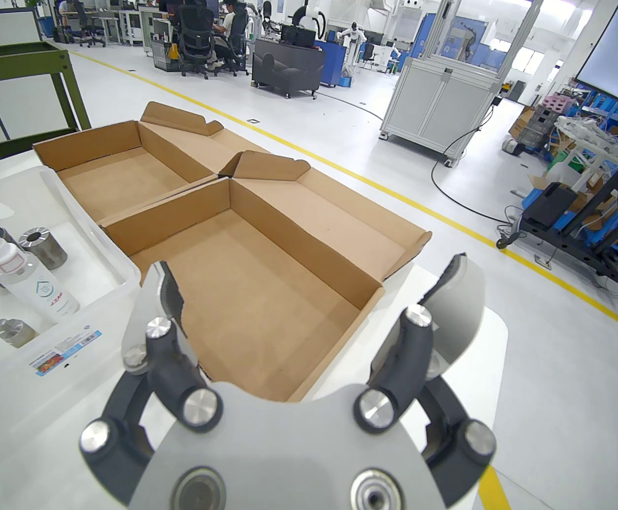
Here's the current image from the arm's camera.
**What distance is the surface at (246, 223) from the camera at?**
roughly 45.0 centimeters

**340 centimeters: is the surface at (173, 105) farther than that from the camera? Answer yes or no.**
no

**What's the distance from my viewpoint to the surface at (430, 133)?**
roughly 240.4 centimeters

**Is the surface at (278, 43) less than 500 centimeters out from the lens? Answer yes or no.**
yes

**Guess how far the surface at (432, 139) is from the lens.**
roughly 242.0 centimeters

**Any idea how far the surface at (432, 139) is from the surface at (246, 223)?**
roughly 268.3 centimeters

